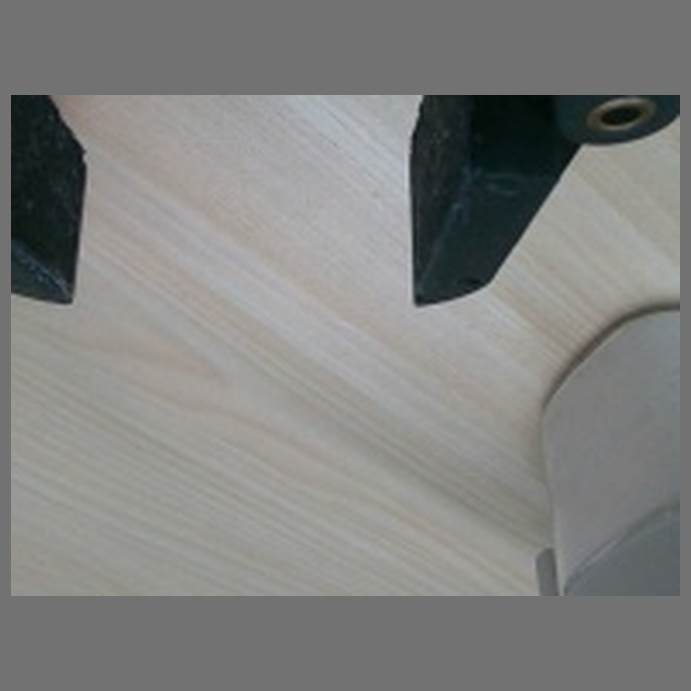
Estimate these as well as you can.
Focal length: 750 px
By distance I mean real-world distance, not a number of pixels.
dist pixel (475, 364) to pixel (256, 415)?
approx. 8.2 centimetres

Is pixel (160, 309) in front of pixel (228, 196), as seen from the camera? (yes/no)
no

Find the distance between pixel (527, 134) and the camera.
approx. 7.0 centimetres

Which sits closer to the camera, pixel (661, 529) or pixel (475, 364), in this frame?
pixel (661, 529)

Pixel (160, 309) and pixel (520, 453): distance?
approx. 13.6 centimetres

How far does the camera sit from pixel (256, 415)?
approx. 27.2 centimetres

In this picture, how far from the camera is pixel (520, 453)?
approx. 27.2 centimetres

